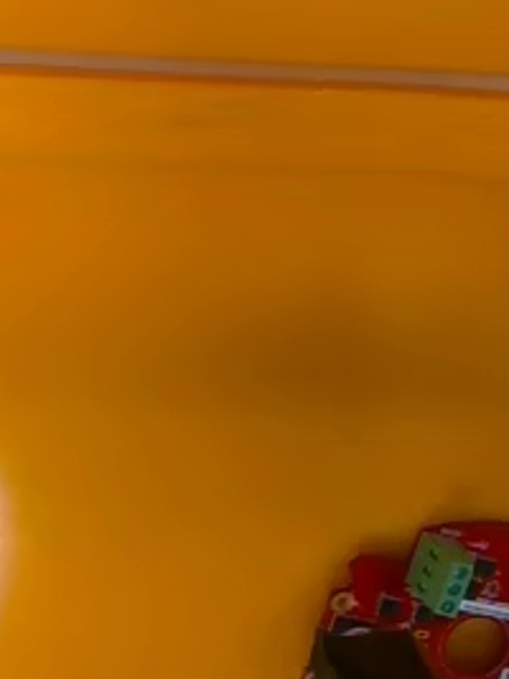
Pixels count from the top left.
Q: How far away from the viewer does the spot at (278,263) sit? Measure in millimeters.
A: 249 mm
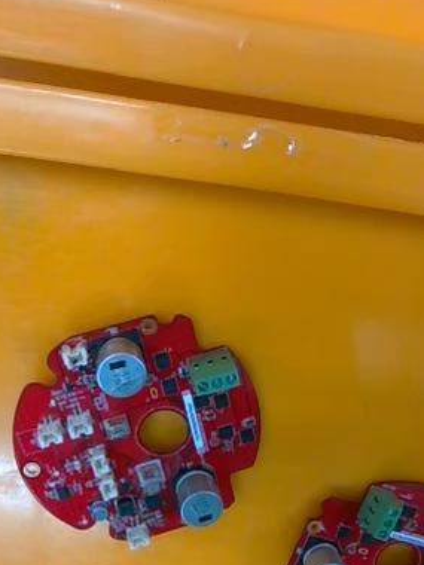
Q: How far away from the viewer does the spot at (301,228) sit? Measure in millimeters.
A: 201 mm
